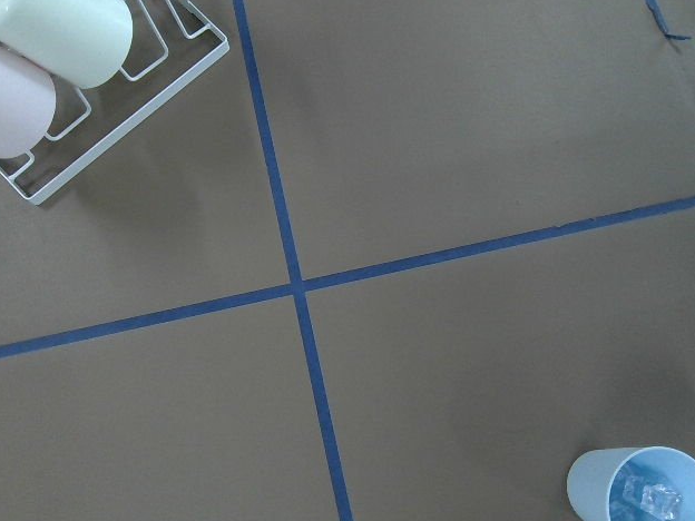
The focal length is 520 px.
I'm wondering how far pixel (7, 64) is from pixel (466, 155). Report lengths in mm.
Answer:
360 millimetres
I'm wondering how far pixel (223, 292) is from pixel (67, 168). Report lengths in mm.
Answer:
173 millimetres
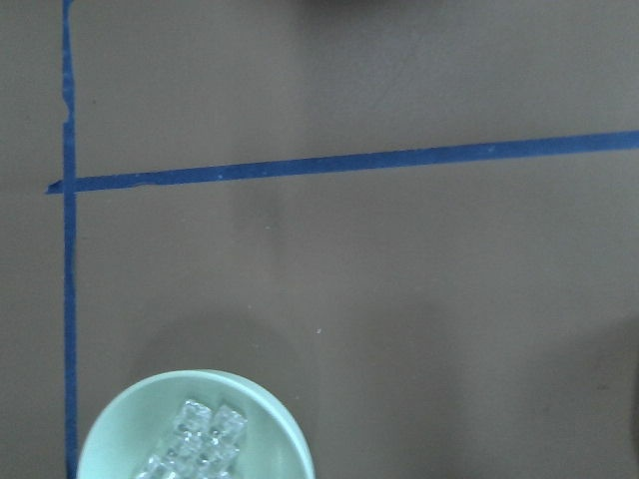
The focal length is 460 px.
I'm wondering how far pixel (26, 78) is from pixel (52, 237). Report lengths in mm.
Answer:
119 millimetres
I'm wondering how far pixel (524, 306) is from pixel (250, 178). Report lengths in mm.
Answer:
185 millimetres
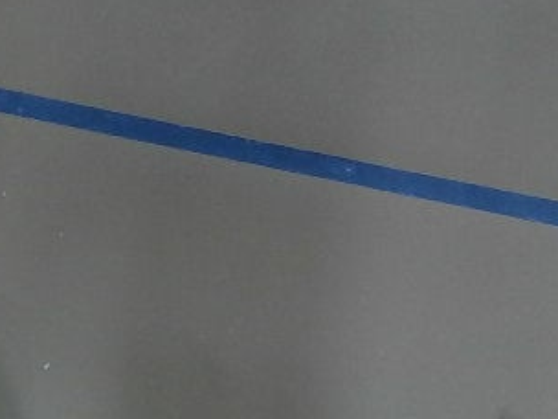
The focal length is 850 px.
I'm wondering how far pixel (87, 263) is from pixel (448, 70). Report lengths in mm.
Answer:
169 millimetres
I'm wondering how far pixel (223, 85) is from pixel (103, 199). Report lengths in mm.
Answer:
68 millimetres
